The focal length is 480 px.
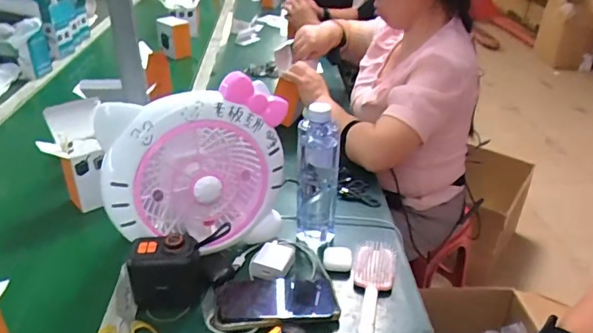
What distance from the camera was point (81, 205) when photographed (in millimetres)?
842

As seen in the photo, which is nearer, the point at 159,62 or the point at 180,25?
the point at 159,62

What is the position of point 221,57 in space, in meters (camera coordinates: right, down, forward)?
(-0.241, -0.352, 1.562)

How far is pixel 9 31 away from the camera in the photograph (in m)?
1.28

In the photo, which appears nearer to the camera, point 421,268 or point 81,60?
point 421,268

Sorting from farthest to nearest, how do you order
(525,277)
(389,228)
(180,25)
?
(525,277) > (180,25) > (389,228)

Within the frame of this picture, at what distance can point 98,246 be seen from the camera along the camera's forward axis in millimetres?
888

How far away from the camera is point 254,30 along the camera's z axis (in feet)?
5.92

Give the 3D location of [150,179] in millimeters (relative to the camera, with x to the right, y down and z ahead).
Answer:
(-228, 20, 765)

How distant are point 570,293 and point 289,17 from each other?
4.935ft

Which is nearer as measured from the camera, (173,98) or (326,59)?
(173,98)

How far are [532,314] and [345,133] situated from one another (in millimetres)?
709

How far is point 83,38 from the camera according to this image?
1595 millimetres

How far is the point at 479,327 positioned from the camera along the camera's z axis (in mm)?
1219

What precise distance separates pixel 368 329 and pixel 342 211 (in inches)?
10.59

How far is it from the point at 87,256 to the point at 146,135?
37.6 centimetres

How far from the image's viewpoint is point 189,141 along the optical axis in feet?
2.43

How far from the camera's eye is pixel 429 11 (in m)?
0.99

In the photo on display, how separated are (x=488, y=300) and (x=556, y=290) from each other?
0.87m

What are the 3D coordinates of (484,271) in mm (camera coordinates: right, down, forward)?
(656, 368, 1648)

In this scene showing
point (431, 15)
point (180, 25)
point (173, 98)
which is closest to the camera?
point (173, 98)

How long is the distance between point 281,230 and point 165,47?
957mm

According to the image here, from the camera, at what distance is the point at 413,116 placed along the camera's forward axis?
3.062 feet
